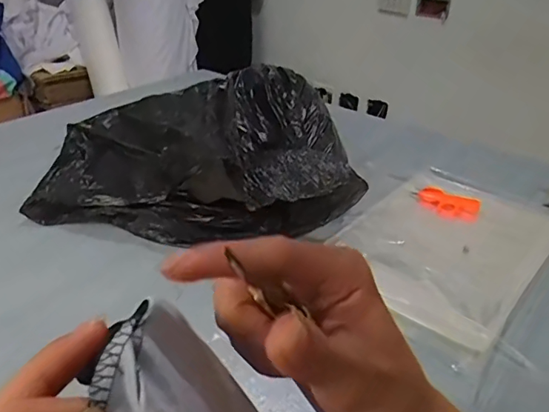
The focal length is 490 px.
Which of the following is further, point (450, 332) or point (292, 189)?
point (292, 189)

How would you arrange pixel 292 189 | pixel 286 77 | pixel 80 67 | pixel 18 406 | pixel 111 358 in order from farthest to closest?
pixel 80 67 > pixel 286 77 > pixel 292 189 > pixel 111 358 > pixel 18 406

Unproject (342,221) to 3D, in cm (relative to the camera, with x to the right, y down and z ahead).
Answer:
(11.2, 2.6, 81.2)

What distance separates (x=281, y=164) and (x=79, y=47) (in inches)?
74.83

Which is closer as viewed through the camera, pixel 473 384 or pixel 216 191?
pixel 473 384

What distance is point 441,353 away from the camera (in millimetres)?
575

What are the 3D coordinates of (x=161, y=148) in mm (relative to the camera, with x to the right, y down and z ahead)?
(-194, -98, 845)

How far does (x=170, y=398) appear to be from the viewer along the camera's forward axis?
0.491ft

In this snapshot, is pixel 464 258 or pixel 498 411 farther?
pixel 464 258

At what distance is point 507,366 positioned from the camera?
55.1 centimetres

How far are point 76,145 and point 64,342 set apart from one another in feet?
2.675

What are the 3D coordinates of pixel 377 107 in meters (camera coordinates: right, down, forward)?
(0.493, -0.470, 2.369)

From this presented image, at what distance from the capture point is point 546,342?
1.911 ft

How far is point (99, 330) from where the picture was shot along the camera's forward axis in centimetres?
16.0

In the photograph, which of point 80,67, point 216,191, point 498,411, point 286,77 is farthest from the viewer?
point 80,67

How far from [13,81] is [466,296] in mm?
2056

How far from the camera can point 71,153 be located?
2.876 ft

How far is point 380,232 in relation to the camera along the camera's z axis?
2.576 ft

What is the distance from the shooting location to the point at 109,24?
2361 mm

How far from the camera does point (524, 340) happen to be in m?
0.580

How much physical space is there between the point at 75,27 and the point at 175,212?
6.475 feet

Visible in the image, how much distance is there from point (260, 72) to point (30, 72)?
5.271ft
